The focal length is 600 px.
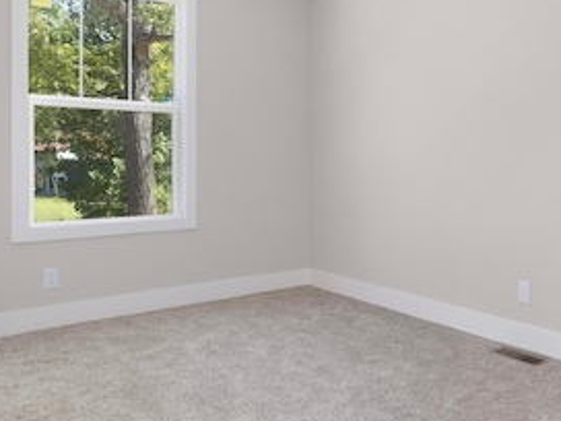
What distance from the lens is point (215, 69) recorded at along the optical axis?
14.8 ft

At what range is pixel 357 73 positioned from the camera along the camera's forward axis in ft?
14.4

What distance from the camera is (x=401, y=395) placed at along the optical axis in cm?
269

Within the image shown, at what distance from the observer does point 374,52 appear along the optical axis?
13.8ft

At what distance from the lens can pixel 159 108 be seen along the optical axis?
4.39 metres

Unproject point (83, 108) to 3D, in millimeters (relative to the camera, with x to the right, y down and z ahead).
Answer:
(-1233, -682, 4190)

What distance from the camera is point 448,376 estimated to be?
112 inches

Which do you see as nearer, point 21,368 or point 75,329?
point 21,368

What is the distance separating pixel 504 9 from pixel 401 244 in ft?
5.59

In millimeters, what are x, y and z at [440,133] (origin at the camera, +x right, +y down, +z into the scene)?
(1027, -496, 3683)

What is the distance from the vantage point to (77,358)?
3.47m

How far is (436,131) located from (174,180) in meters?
1.95

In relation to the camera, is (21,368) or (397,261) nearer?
(21,368)

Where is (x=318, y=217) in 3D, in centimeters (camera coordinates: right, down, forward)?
(34, 5, 491)

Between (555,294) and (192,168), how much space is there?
265cm

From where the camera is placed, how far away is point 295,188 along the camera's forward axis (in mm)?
4927

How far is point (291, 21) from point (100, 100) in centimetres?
160

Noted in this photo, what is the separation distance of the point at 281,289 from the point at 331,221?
0.66m

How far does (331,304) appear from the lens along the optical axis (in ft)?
14.2

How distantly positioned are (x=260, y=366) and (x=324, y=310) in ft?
3.56

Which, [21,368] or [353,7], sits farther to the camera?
[353,7]
